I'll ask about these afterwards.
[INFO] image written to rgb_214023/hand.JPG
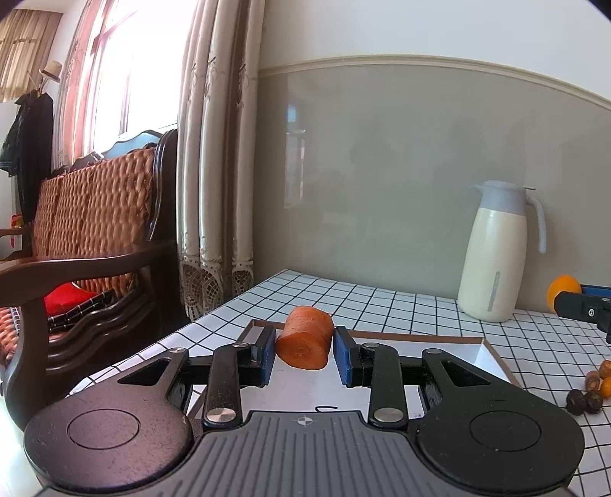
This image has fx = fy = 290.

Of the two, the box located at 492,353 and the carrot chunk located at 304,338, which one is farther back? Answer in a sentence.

Comparing how far the box located at 492,353 and the carrot chunk located at 304,338 are from the camera, the farther is the box.

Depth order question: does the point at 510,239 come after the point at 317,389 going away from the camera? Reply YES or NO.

YES

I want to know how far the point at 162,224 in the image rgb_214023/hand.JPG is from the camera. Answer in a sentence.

The point at 162,224 in the image rgb_214023/hand.JPG lies at roughly 717 mm from the camera.

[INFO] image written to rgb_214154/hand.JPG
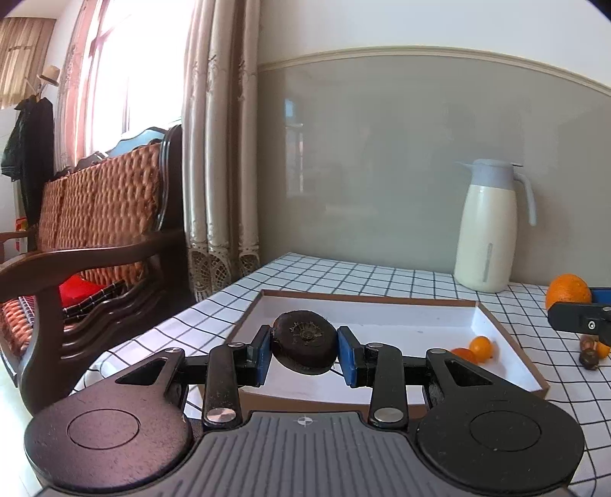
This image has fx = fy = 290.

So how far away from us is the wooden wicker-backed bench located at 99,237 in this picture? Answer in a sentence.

The wooden wicker-backed bench located at 99,237 lies at roughly 874 mm from the camera.

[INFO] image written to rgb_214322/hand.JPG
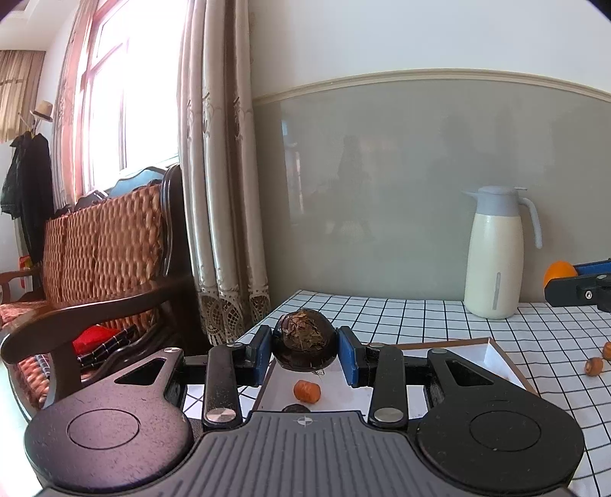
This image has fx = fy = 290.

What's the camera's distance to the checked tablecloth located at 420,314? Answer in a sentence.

Measured from the camera, the checked tablecloth located at 420,314 is 575 mm away.

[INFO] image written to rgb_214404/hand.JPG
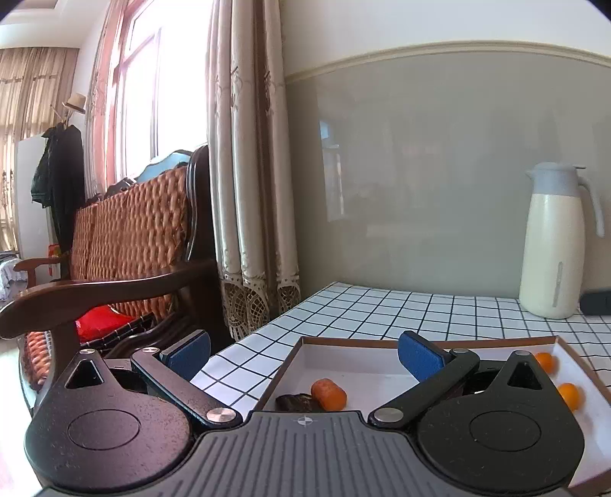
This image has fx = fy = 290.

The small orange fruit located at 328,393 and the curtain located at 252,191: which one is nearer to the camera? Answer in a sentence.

In the depth comparison of the small orange fruit located at 328,393 and the curtain located at 252,191, the closer one is the small orange fruit.

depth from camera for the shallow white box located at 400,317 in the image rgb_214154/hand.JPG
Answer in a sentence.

Measured from the camera, the shallow white box located at 400,317 in the image rgb_214154/hand.JPG is 391 mm away.

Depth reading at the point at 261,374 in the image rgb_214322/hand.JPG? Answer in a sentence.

The point at 261,374 in the image rgb_214322/hand.JPG is at a depth of 106 mm.

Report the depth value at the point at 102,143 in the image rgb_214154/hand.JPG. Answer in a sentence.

From the look of it, the point at 102,143 in the image rgb_214154/hand.JPG is 1274 mm from the camera.

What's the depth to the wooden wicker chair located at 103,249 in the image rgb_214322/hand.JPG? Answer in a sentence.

The photo places the wooden wicker chair located at 103,249 in the image rgb_214322/hand.JPG at a depth of 917 mm.

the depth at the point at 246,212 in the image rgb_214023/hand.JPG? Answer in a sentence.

From the look of it, the point at 246,212 in the image rgb_214023/hand.JPG is 692 mm from the camera.

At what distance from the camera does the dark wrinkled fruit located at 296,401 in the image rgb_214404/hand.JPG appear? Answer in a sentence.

The estimated depth of the dark wrinkled fruit located at 296,401 in the image rgb_214404/hand.JPG from the camera is 241 mm.

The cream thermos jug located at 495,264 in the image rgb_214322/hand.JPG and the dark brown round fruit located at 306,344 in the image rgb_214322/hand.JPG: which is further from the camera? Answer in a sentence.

Of the cream thermos jug located at 495,264 in the image rgb_214322/hand.JPG and the dark brown round fruit located at 306,344 in the image rgb_214322/hand.JPG, the camera is farther from the cream thermos jug.

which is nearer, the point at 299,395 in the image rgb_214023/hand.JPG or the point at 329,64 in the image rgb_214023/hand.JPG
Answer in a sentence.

Of the point at 299,395 in the image rgb_214023/hand.JPG and the point at 329,64 in the image rgb_214023/hand.JPG, the lower depth value goes to the point at 299,395 in the image rgb_214023/hand.JPG.

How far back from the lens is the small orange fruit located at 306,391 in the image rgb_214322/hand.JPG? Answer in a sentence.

The camera is separated from the small orange fruit located at 306,391 in the image rgb_214322/hand.JPG by 337 mm.

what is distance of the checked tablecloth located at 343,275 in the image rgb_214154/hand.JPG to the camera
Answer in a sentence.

From the look of it, the checked tablecloth located at 343,275 in the image rgb_214154/hand.JPG is 614 mm from the camera.

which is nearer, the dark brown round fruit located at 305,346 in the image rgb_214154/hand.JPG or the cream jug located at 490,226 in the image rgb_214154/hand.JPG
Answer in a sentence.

Between the cream jug located at 490,226 in the image rgb_214154/hand.JPG and the dark brown round fruit located at 305,346 in the image rgb_214154/hand.JPG, the nearer to the camera turns out to be the dark brown round fruit.

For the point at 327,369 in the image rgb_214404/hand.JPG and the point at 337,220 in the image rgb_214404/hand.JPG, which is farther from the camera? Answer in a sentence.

For the point at 327,369 in the image rgb_214404/hand.JPG versus the point at 337,220 in the image rgb_214404/hand.JPG, the deeper object is the point at 337,220 in the image rgb_214404/hand.JPG.

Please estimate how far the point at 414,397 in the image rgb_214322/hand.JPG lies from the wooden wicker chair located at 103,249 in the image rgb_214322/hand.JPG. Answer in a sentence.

The Euclidean distance from the point at 414,397 in the image rgb_214322/hand.JPG to the wooden wicker chair located at 103,249 in the image rgb_214322/hand.JPG measures 1130 mm.

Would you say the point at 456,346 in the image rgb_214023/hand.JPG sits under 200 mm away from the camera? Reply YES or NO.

NO

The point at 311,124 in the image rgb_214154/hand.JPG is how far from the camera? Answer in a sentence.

The estimated depth of the point at 311,124 in the image rgb_214154/hand.JPG from the camera is 681 mm.

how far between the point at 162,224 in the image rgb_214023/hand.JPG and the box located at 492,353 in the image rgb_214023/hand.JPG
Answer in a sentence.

Measured in 3D, the distance from the point at 162,224 in the image rgb_214023/hand.JPG to the box located at 492,353 in the image rgb_214023/hand.JPG is 798 mm.

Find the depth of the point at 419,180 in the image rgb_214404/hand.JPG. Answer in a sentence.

The point at 419,180 in the image rgb_214404/hand.JPG is at a depth of 553 mm.

